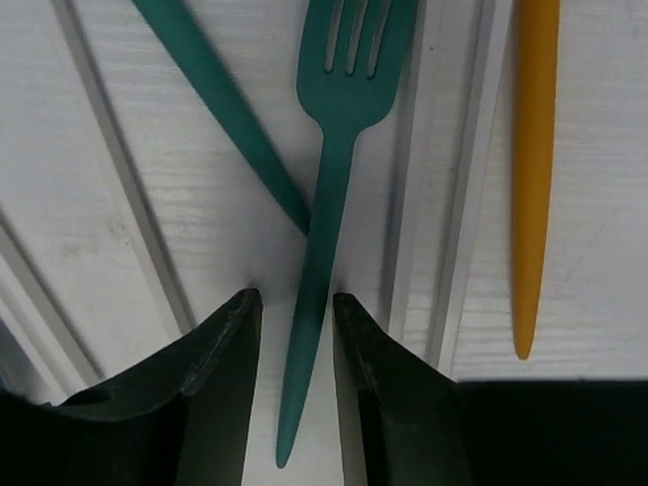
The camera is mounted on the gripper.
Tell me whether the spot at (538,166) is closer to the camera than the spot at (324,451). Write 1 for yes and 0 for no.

1

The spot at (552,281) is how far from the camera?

The depth is 148 mm.

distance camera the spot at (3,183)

Maybe 129 mm.

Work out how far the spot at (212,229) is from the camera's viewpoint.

I'd say 137 mm.

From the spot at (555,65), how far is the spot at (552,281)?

About 64 mm apart.

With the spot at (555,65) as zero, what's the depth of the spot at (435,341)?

48 mm.

